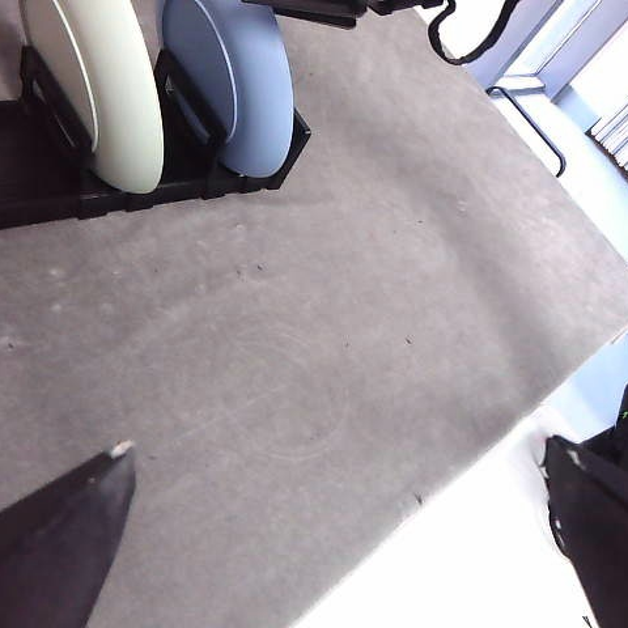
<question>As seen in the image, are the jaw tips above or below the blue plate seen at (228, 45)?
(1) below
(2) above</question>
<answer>1</answer>
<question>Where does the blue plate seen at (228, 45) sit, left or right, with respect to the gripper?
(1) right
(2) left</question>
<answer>2</answer>
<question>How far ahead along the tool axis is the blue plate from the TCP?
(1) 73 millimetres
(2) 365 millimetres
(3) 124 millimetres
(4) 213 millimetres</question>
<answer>2</answer>
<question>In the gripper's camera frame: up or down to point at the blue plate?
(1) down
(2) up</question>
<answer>2</answer>
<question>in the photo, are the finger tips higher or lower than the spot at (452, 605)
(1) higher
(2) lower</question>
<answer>1</answer>
